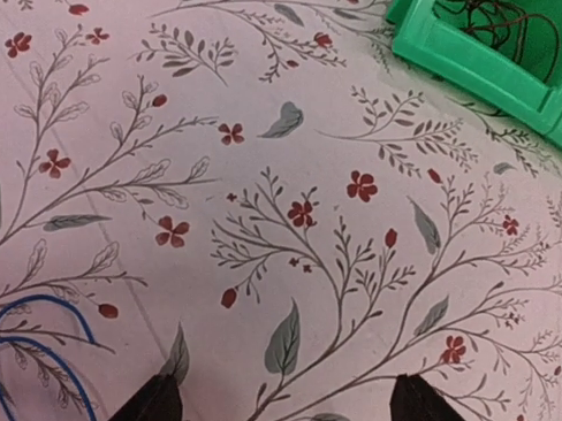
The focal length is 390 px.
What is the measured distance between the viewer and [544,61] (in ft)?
0.700

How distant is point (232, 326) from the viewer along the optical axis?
0.154 meters

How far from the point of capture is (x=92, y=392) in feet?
0.428

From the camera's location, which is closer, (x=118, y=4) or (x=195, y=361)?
(x=195, y=361)

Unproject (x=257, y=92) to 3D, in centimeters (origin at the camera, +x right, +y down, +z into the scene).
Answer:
(-1.2, -5.9, 19.2)

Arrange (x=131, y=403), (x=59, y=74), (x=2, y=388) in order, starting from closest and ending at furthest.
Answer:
(x=131, y=403) < (x=2, y=388) < (x=59, y=74)

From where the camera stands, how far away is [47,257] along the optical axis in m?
0.142

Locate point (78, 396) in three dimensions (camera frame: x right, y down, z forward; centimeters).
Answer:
(-7.9, 7.3, 12.8)

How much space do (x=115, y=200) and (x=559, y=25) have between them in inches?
11.43

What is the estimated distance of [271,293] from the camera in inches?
6.40

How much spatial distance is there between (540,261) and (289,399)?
178 mm

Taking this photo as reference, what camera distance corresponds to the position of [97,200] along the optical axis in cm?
15.5

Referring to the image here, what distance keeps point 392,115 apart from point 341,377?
0.464 feet

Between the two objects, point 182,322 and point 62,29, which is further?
point 62,29

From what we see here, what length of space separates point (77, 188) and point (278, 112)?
0.335ft

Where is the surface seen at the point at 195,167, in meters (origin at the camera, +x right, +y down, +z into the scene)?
(-0.038, -0.019, 0.171)

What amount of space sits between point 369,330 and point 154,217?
106 millimetres

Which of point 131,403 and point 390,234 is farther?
point 390,234

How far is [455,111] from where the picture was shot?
22.8cm

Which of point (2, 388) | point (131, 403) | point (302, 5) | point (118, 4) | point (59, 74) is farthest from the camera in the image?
point (302, 5)

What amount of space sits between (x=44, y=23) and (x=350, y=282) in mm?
210

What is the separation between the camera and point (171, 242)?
0.158 m

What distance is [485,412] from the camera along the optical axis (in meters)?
0.170
